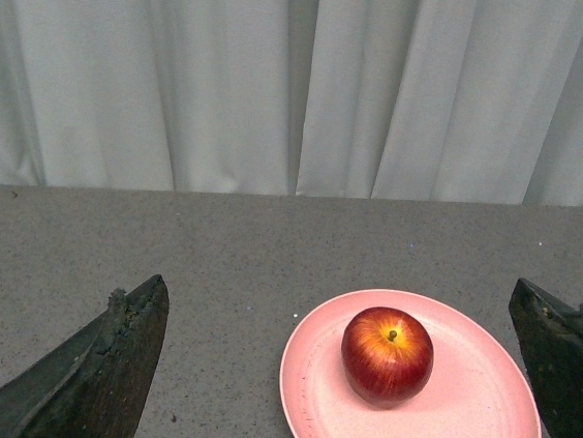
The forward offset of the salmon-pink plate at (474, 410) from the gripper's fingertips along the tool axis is 6.0 inches.
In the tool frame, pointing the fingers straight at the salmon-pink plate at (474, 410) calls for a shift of 5.9 inches to the right and 10.7 inches down.
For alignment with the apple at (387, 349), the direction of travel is right.
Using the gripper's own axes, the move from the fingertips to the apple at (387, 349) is 2.5 inches to the right, 7.9 inches down and 6.4 inches forward.
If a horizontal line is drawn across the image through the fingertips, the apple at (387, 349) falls below it.
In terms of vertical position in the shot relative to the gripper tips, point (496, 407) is further down.
